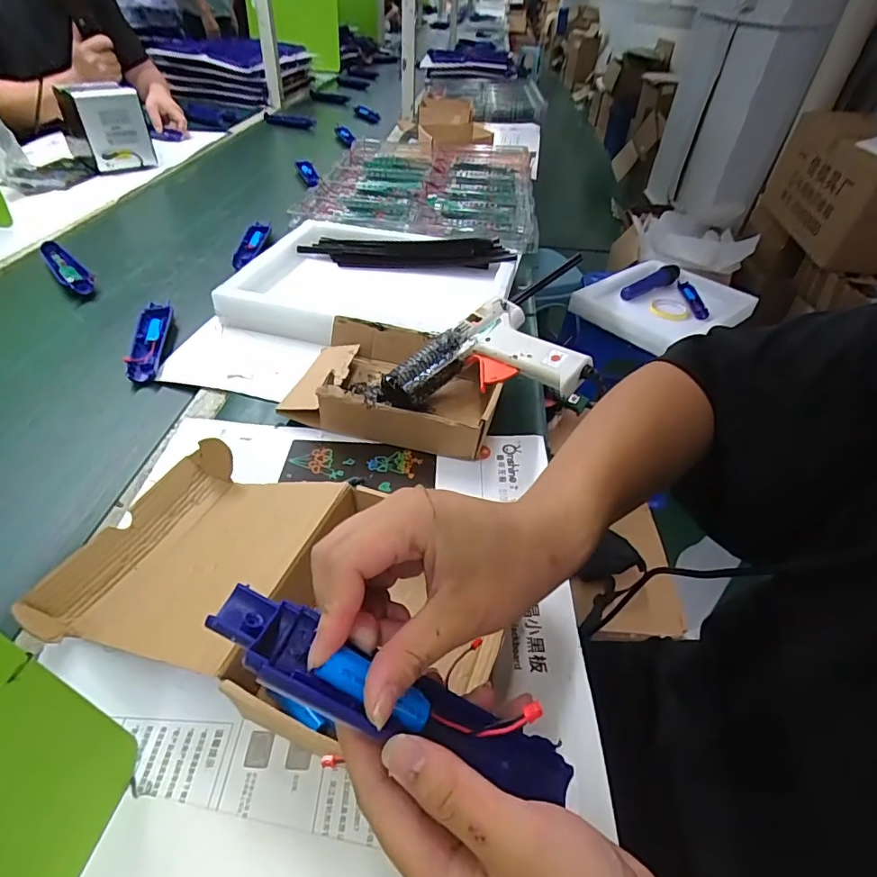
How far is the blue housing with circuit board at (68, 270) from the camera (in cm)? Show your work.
Endpoints: (41, 245), (94, 296)
Actual span ≈ 10.7 cm
Span in pixels = √((94 − 41)² + (296 − 245)²) = 74 px
Focal length ≈ 510 px
Distance from the camera = focal length × actual span ÷ span in pixels = 510 × 10.7 ÷ 74 = 73.7 cm
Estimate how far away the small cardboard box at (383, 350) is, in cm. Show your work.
Endpoints: (307, 370), (496, 410)
Actual span ≈ 21.1 cm
Span in pixels = √((496 − 307)² + (410 − 370)²) = 193 px
Distance from the camera = focal length × actual span ÷ span in pixels = 510 × 21.1 ÷ 193 = 55.8 cm
